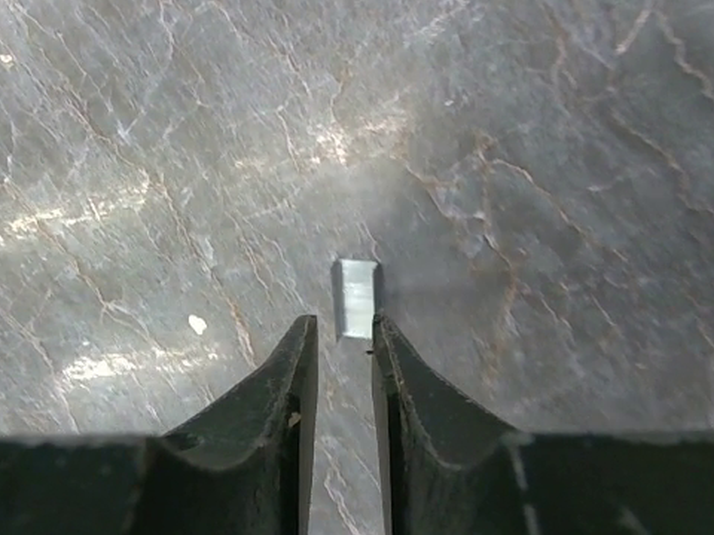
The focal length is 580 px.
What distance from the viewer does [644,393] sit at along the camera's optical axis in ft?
0.53

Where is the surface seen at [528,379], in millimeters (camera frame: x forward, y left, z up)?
(170, -50, -33)

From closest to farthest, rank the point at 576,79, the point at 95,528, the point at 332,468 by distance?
the point at 95,528 < the point at 576,79 < the point at 332,468

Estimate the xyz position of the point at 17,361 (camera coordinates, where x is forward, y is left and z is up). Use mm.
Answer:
(233, 138, -38)

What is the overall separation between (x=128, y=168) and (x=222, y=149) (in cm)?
3.4

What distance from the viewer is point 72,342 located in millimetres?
218

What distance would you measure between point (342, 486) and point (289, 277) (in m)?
0.09

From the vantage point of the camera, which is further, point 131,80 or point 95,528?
point 131,80

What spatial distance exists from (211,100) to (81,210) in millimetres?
65

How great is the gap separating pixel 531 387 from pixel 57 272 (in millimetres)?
164

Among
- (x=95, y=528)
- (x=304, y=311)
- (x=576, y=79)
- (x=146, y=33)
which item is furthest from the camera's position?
(x=304, y=311)

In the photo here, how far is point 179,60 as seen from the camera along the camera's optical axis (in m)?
0.15

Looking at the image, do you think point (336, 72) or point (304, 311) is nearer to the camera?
point (336, 72)

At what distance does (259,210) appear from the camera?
169mm

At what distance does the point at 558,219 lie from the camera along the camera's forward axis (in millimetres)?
146

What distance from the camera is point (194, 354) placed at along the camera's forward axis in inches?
7.99

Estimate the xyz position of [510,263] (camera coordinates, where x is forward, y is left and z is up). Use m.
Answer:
(0.155, -0.041, 0.001)

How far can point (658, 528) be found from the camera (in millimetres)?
32

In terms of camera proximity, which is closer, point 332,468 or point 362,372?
point 362,372

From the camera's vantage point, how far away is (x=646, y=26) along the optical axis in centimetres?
12.2

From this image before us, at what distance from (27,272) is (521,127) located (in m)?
0.18

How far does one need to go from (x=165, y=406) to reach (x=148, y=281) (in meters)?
0.06

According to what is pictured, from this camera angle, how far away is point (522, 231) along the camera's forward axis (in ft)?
0.49
